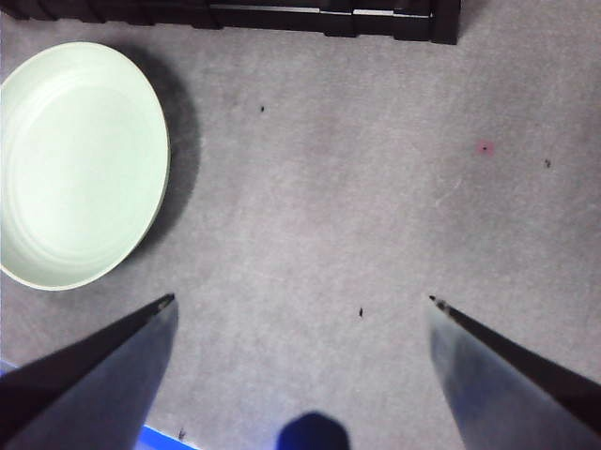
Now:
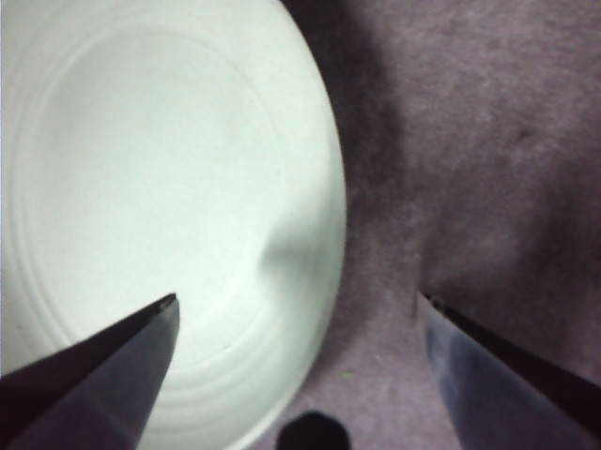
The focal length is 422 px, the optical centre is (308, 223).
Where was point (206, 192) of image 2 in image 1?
[115, 155]
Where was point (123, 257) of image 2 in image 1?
[73, 199]
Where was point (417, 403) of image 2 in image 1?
[214, 217]
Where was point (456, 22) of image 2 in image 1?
[207, 69]
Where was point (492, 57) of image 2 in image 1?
[220, 79]
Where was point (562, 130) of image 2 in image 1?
[245, 99]
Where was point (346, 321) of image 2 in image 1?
[183, 193]
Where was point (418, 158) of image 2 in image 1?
[201, 120]
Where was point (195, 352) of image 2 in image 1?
[115, 230]
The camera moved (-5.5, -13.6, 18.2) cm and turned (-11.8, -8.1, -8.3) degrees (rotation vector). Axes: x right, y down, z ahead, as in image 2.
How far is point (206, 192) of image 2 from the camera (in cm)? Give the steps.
In image 1: (115, 155)
Lens distortion: small
Without the rotation = (115, 155) rotated by (11.8, 8.1, 8.3) degrees = (192, 44)
Shift in y = 44 - 192 = -148 px
Pixels from centre = 44 - 223 = -179 px
Depth = (focal length * move down - pixels from centre * move ahead) / shift = (422 * (-13.6) - (-179) * 18.2) / (-148) = (-5739.2 - (-3257.8)) / (-148) = -2481.4 / (-148) = 16.8 cm
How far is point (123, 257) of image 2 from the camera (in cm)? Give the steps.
In image 1: (73, 199)
Lens distortion: small
Without the rotation = (73, 199) rotated by (11.8, 8.1, 8.3) degrees = (150, 85)
Shift in y = 85 - 257 = -172 px
Pixels from centre = 85 - 223 = -138 px
Depth = (focal length * move down - pixels from centre * move ahead) / shift = (422 * (-13.6) - (-138) * 18.2) / (-172) = (-5739.2 - (-2511.6)) / (-172) = -3227.6 / (-172) = 18.8 cm
